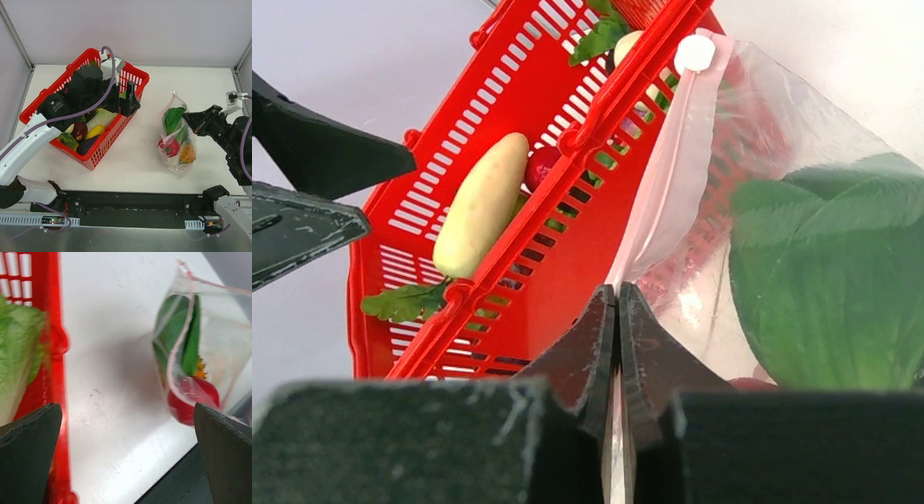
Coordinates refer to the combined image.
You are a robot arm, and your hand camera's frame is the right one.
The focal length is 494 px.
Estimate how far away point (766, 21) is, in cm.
60.3
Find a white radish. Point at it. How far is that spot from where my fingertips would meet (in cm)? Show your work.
Where the fingertips would meet: pixel (618, 293), depth ≈ 14.9 cm
White radish: pixel (480, 202), depth ≈ 55.6 cm
Forward = object depth − fingertip depth = 55.6 − 14.9 = 40.7 cm
Right of the fingertips ≈ -16.0 cm
Down from the fingertips ≈ -5.4 cm
Total distance = √(forward² + right² + down²) = √(40.7² + (-16.0)² + (-5.4)²) = 44.1 cm
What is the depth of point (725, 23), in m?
0.651
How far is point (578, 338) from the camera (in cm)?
9.8
